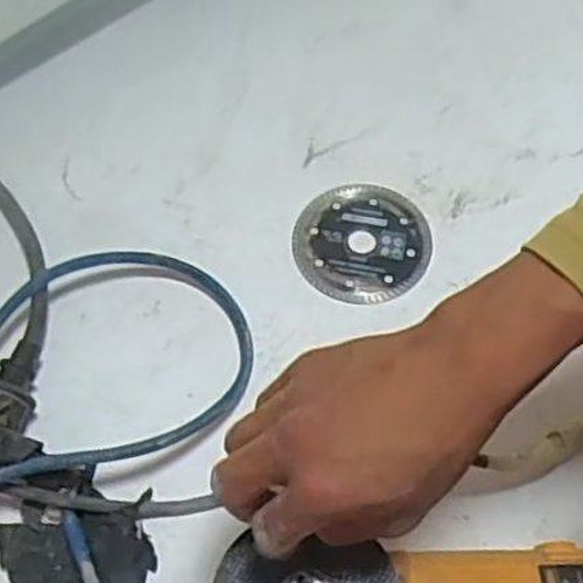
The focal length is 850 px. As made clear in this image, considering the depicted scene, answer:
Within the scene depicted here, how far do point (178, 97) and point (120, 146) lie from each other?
0.062 meters

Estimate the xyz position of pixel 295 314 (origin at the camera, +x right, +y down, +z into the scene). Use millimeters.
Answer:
(3, 16, 584)

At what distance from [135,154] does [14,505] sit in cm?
27.2

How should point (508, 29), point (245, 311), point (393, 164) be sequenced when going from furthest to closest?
point (508, 29) → point (393, 164) → point (245, 311)

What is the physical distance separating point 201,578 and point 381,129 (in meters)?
0.363

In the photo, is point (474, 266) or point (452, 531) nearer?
point (452, 531)

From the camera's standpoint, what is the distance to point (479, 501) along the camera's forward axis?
0.520 metres

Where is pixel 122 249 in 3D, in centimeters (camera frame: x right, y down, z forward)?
(-11.7, -2.9, 59.9)

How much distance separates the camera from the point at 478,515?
1.693 ft

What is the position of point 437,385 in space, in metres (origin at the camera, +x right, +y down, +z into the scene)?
(0.059, 0.038, 0.341)

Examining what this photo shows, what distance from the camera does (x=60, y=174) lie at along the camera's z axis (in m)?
0.645

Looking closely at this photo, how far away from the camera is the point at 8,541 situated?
507mm

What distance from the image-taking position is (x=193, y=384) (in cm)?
55.8

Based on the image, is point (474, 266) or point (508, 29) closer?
point (474, 266)

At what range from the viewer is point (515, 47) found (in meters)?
0.706

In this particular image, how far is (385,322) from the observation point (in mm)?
582

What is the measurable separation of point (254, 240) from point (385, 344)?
24.5 cm

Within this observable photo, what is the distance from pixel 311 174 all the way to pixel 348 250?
77 mm

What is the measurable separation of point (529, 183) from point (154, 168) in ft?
0.919

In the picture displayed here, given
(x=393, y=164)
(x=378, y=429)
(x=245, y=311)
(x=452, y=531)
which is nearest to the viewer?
(x=378, y=429)

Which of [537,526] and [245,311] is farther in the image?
[245,311]

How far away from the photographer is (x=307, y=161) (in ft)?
2.144

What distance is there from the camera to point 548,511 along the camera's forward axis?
51.7 cm
